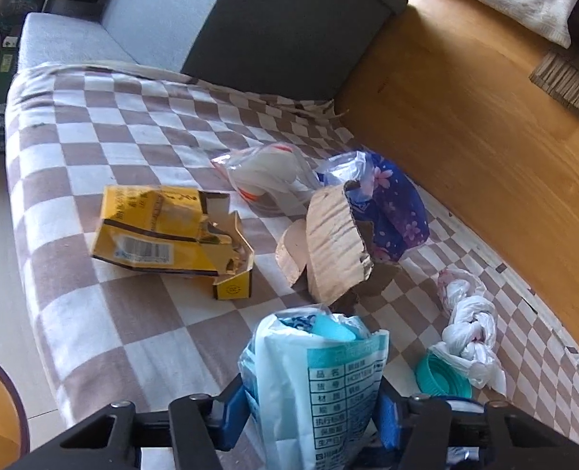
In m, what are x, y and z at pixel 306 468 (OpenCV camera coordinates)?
(0.005, 0.080, 0.104)

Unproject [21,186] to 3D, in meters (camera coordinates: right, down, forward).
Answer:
(-0.189, -0.044, 0.199)

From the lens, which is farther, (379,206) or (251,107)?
(251,107)

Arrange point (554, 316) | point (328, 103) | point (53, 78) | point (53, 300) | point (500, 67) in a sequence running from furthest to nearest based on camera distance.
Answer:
point (328, 103)
point (500, 67)
point (554, 316)
point (53, 78)
point (53, 300)

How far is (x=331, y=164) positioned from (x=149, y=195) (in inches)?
6.66

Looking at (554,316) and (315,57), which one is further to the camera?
(315,57)

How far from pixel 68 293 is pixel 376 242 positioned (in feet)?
0.872

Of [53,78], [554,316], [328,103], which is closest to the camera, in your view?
[53,78]

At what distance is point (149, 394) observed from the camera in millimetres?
135

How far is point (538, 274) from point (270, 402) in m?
0.565

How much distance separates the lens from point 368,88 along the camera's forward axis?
2.231 ft

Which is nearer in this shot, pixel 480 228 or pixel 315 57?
pixel 480 228

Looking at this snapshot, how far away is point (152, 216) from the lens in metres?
0.187

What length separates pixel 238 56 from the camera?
1.684 ft

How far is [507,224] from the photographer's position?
1.717 feet

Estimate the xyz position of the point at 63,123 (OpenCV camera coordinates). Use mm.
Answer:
(-209, -114, 274)

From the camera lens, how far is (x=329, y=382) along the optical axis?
105 mm

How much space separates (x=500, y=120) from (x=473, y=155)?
84 millimetres

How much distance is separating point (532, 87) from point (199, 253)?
23.59 inches

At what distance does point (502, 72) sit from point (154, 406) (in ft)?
2.218

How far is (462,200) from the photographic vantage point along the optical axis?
57.4 centimetres

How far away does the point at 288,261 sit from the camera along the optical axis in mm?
260

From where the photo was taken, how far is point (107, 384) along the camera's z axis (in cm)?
13.0
